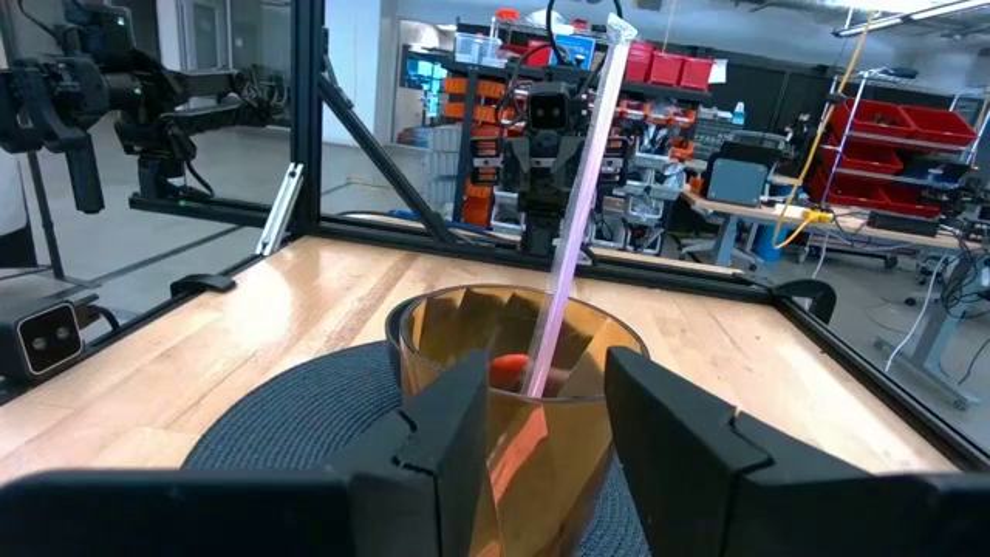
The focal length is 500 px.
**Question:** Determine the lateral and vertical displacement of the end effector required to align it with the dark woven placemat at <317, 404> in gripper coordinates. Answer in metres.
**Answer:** 0.147 m left, then 0.164 m down

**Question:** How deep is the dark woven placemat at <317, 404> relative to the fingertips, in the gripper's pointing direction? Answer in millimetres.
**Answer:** 225 mm

